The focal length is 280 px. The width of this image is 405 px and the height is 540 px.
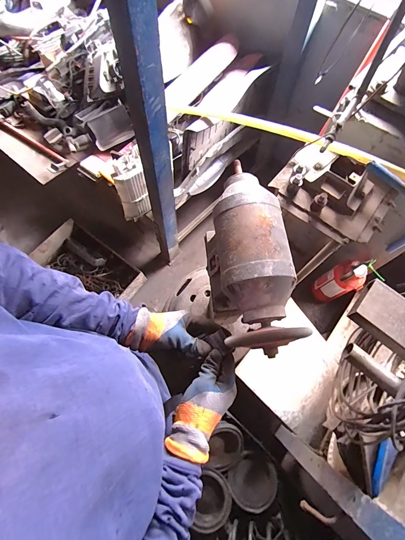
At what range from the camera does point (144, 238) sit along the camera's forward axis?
1.712 meters

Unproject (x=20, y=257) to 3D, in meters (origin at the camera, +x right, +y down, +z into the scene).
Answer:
(-0.264, -0.023, 0.419)

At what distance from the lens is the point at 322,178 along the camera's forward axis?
2.579 ft

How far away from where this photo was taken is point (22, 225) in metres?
1.850

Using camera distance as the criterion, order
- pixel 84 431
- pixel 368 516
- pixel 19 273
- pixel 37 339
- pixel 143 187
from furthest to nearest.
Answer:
pixel 143 187
pixel 368 516
pixel 19 273
pixel 37 339
pixel 84 431

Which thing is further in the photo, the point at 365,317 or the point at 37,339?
the point at 365,317

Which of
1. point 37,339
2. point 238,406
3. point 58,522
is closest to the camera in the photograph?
point 58,522

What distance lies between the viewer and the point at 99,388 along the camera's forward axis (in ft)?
1.115

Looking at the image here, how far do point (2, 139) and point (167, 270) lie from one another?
47.70 inches

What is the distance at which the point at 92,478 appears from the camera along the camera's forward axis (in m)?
0.299

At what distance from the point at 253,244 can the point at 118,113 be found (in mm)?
1353

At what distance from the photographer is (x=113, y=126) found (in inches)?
57.28

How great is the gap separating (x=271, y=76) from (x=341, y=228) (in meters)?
1.010

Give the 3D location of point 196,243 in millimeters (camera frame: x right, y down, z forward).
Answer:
(-30, -171, 1600)

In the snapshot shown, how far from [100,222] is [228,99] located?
104.8cm

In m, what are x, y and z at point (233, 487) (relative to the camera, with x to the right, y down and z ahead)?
(0.133, 0.866, 1.223)

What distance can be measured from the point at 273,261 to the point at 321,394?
115.2 cm

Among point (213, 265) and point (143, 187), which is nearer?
point (213, 265)

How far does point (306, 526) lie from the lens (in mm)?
1154

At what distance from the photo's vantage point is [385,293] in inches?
23.47

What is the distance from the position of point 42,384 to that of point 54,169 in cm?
142.3

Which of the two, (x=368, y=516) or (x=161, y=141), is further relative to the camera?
(x=161, y=141)

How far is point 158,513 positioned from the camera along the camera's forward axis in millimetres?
372
